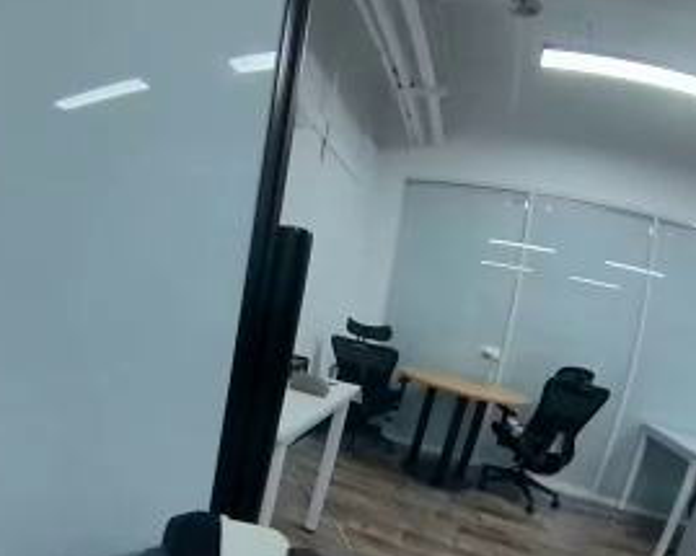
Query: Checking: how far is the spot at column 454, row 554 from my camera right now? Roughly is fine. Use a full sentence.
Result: The spot at column 454, row 554 appears at a camera distance of 1.9 meters.
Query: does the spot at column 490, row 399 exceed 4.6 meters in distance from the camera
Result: No.
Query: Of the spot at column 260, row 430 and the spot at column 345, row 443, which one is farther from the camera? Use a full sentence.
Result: Of the pair the spot at column 345, row 443 and the spot at column 260, row 430, the one farther out is the spot at column 345, row 443.
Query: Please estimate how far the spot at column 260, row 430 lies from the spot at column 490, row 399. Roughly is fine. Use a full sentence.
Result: The vector from the spot at column 260, row 430 to the spot at column 490, row 399 has a length of 2.9 meters.
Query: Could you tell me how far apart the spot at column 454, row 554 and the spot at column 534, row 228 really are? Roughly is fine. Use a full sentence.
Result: The straight-line distance between the spot at column 454, row 554 and the spot at column 534, row 228 is 2.8 meters.
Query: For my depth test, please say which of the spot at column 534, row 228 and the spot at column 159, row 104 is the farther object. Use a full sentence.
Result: Of the spot at column 534, row 228 and the spot at column 159, row 104, the camera is farther from the spot at column 534, row 228.
